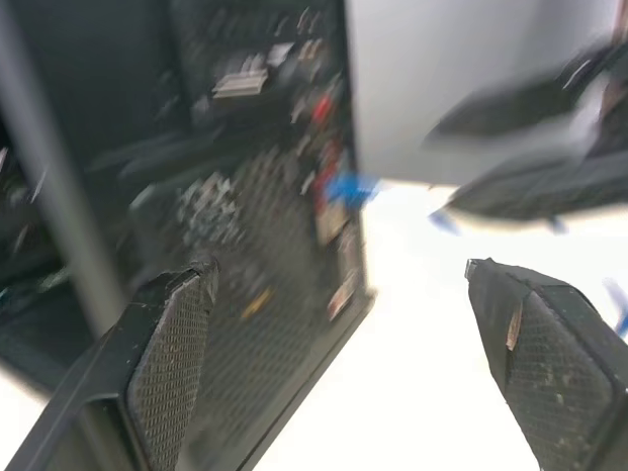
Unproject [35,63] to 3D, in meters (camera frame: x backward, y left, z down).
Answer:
(-0.113, 0.080, -0.050)

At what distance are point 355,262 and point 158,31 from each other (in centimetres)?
20.0

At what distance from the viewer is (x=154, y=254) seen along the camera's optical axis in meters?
0.150

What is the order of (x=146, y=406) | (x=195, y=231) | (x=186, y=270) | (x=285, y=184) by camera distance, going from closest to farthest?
(x=146, y=406)
(x=186, y=270)
(x=195, y=231)
(x=285, y=184)

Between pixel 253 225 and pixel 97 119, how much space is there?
0.086 m

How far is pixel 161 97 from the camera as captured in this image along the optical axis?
146 mm

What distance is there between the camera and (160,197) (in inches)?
5.91

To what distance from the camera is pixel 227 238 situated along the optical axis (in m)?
0.181

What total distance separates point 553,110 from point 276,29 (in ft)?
0.440

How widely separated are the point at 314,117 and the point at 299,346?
0.137 meters

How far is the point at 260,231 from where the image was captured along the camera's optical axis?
0.201 metres

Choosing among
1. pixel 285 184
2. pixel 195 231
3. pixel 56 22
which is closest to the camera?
pixel 56 22

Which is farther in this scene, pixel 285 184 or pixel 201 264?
pixel 285 184

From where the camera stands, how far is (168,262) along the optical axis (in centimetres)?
15.6

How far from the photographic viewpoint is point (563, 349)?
64mm

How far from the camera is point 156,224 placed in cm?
15.0

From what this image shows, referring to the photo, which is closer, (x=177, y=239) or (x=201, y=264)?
(x=201, y=264)

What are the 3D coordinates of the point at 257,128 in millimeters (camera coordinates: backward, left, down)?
(-190, 27, -51)

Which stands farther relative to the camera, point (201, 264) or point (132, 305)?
point (201, 264)

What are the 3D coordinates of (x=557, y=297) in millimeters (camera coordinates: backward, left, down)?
(-71, -43, 11)

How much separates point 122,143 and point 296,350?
0.519 ft

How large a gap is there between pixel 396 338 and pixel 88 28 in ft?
0.869

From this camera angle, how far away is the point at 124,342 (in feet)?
0.210
